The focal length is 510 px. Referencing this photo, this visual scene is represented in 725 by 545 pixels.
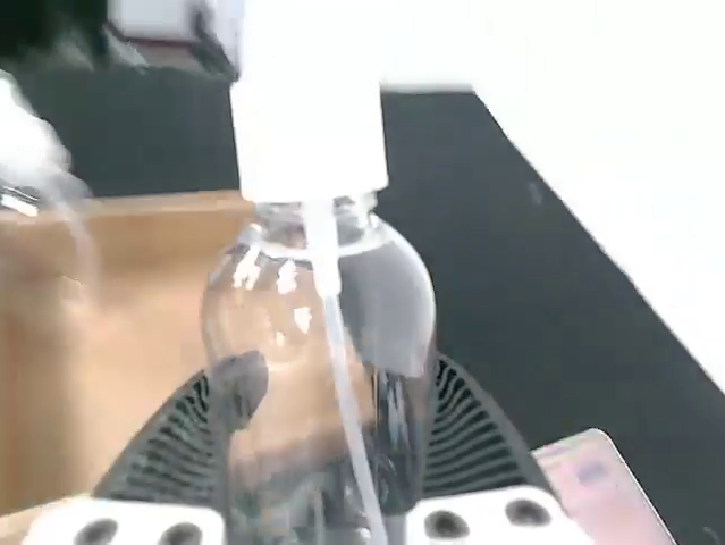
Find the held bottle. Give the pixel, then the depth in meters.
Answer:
(318, 308), 0.089 meters

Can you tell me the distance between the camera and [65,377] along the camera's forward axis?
0.822ft

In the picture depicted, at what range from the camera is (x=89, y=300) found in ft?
0.910

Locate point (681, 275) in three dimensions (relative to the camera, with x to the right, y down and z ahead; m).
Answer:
(0.267, 0.002, 0.437)

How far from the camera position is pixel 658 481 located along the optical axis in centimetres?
32.3

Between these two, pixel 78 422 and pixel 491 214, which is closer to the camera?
pixel 78 422

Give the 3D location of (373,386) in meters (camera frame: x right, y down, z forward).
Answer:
(0.002, 0.021, 0.093)

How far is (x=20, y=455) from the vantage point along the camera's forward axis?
0.738 feet

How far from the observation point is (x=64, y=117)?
0.343 m

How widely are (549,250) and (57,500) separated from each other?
363mm

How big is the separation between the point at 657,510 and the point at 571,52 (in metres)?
0.389

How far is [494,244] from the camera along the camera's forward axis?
40.4 centimetres

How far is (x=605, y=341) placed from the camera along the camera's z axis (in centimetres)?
38.0

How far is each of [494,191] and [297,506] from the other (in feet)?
1.263

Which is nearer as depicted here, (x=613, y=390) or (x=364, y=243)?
(x=364, y=243)

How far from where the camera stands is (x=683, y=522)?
1.018ft

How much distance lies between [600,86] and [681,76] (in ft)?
0.226
